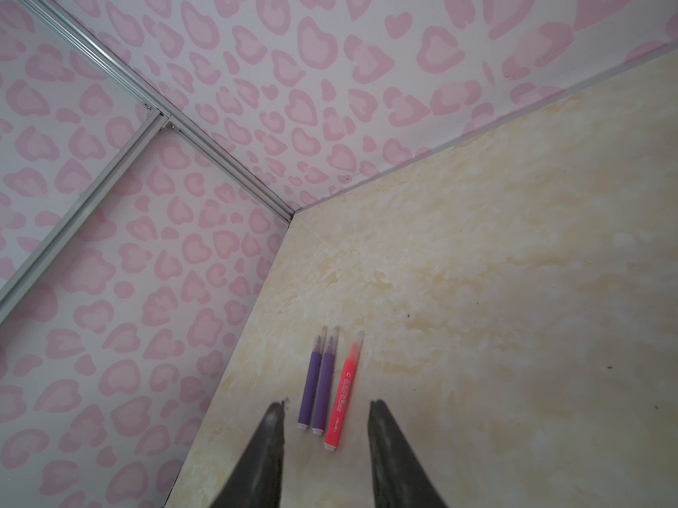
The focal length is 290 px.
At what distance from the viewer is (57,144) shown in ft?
1.767

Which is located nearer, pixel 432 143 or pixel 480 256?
pixel 480 256

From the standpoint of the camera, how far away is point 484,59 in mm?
410

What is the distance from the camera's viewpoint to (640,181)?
0.901 feet

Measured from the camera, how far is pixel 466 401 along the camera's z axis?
0.274m

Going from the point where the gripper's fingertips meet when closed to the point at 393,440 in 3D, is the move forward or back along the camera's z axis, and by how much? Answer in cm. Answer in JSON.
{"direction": "back", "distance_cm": 2.0}

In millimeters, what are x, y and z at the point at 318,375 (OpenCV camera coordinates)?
(-32, 170, 422)

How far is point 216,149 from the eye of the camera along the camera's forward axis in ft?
2.405

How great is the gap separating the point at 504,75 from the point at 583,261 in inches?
11.24

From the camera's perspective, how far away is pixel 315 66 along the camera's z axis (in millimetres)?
490

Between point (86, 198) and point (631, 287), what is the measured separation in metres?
0.805

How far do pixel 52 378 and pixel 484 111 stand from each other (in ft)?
2.885

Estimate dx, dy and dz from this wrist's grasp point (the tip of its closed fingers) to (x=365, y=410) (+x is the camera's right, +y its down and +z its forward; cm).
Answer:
(3.6, 12.4, 24.6)

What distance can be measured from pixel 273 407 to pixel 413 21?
48.0 cm

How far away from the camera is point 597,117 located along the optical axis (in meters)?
0.336

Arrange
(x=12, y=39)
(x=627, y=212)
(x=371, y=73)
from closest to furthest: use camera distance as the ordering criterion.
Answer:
(x=627, y=212), (x=371, y=73), (x=12, y=39)

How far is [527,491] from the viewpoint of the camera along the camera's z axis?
8.55 inches

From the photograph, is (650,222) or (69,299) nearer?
(650,222)

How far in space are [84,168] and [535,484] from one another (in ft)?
2.713

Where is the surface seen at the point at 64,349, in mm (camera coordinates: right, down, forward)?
(-528, 171, 516)

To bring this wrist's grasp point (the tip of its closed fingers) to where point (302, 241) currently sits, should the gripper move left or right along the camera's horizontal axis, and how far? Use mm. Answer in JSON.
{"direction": "left", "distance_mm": 86}

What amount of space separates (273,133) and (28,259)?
20.04 inches

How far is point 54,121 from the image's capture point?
539mm

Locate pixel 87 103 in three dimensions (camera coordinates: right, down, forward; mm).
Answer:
(-537, -300, 577)

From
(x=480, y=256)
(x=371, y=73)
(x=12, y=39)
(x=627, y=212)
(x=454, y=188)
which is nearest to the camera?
(x=627, y=212)

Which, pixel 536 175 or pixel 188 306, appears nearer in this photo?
pixel 536 175

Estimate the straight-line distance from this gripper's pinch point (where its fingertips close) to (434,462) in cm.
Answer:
23.5
